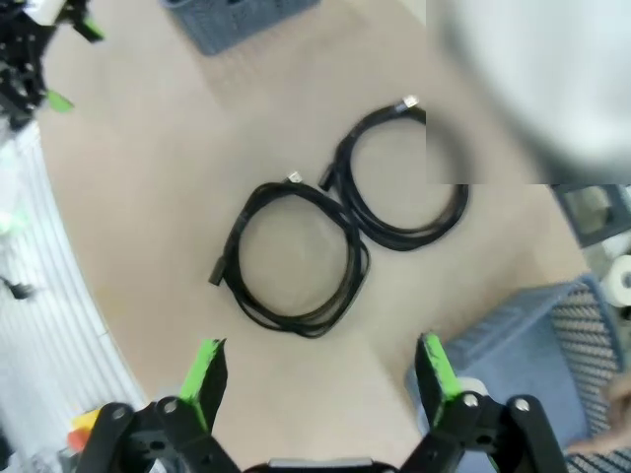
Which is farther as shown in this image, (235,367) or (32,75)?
(235,367)

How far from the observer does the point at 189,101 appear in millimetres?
436

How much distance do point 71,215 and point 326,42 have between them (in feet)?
1.437

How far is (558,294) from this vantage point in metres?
0.268

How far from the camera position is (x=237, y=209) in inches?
16.38

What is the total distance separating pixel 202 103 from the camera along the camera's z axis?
43.4 centimetres

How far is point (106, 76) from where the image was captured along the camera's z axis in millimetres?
451

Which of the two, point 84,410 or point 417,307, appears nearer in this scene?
point 417,307

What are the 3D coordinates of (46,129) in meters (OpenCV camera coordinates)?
(-0.449, -0.190, 0.450)

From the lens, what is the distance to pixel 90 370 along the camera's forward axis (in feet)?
1.784

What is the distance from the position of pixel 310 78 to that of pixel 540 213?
34.9 cm

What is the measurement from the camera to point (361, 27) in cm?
43.6

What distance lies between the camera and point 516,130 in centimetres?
40.9

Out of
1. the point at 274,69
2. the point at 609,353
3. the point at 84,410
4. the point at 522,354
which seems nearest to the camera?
the point at 609,353

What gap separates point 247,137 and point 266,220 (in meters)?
0.109

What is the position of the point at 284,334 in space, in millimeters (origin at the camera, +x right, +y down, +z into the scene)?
(-36, 105, 399)

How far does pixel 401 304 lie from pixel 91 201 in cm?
43.6

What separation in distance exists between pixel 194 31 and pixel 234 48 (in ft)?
0.252

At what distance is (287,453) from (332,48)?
52.9cm

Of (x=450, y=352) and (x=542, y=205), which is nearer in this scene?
(x=450, y=352)

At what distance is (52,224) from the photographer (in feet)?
1.878

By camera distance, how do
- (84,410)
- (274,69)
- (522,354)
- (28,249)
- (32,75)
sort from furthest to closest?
(28,249) → (84,410) → (274,69) → (522,354) → (32,75)

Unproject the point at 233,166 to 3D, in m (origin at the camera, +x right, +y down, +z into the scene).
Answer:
(-0.102, -0.095, 0.422)
